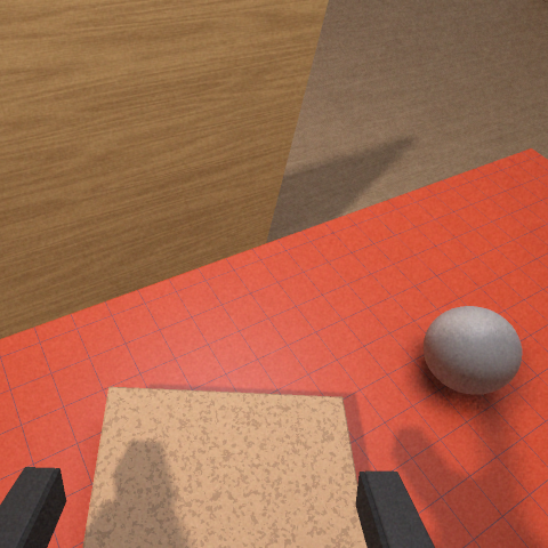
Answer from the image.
| alignment offset from the gripper's centerline to the spot at (64, 520) | left: 60 mm; down: 54 mm |
| required lateral move for the ball | right |
| the box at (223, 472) left-right offset from the jaws | right: 3 mm |
